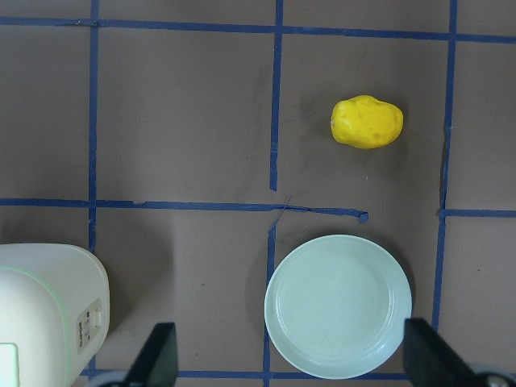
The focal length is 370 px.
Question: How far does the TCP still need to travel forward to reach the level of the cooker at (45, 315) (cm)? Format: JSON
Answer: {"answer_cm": 18.1}

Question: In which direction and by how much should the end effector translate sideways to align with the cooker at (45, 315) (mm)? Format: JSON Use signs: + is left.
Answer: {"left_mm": 212}

